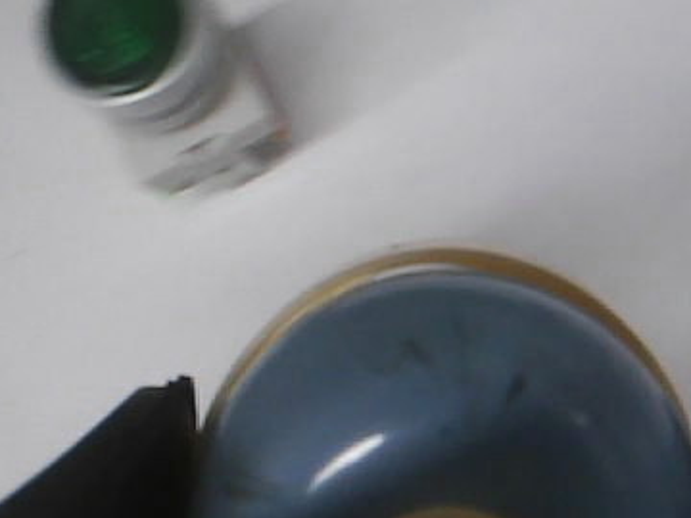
- Which is closer to where the photo was taken from, the green-capped switch at <137, 58> or the bell at <448, 486>? Use a full sentence.
- Of the bell at <448, 486> and the green-capped switch at <137, 58>, the one nearer the lens is the bell.
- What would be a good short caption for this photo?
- Close-up of two fittings on a pale surface
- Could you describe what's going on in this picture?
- A shiny blue-grey dome with a gold-coloured rim fills much of the lower part of the view, against a plain pale surface. At the upper left is a blurry fitting with a green round cap and a silvery collar. A dark object pokes in from the lower left corner.
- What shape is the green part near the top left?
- It is round, like a short cylindrical cap.
